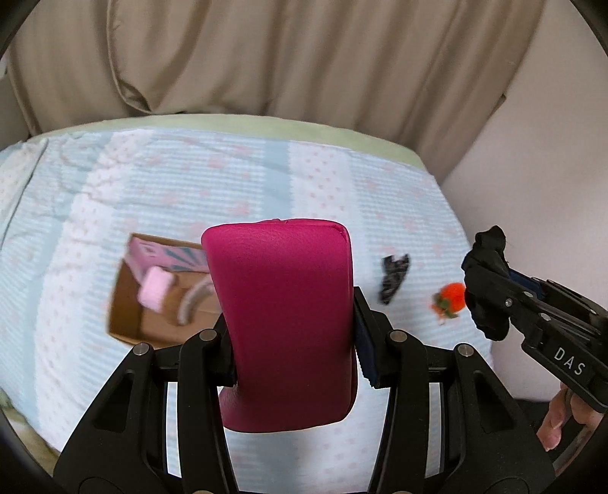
Straight-line distance, the surface at (297,288) to the surface at (330,84) in cm? 78.4 cm
distance camera the surface at (148,125)
Use cm. 58.2 cm
Need to know the nearer one: the surface at (151,67) or the surface at (160,344). The surface at (160,344)
Between the surface at (151,67) and the surface at (145,100), what's the distance in cm? 13.4 cm
